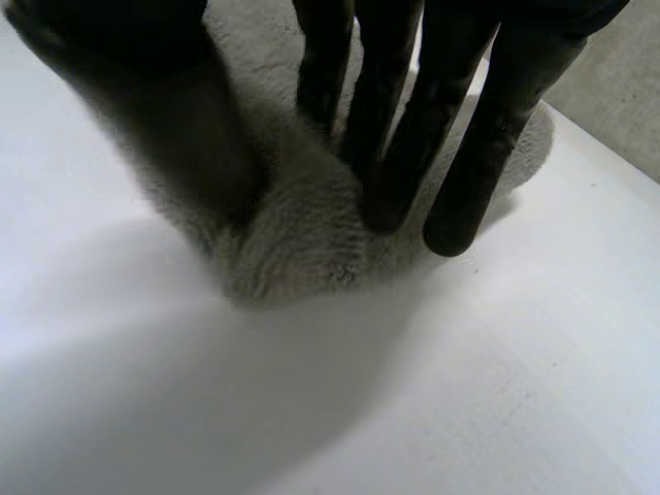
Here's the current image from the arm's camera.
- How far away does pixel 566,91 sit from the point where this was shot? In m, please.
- about 0.593 m
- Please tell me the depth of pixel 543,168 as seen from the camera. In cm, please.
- about 46.0 cm
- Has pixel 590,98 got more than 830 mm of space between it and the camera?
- no
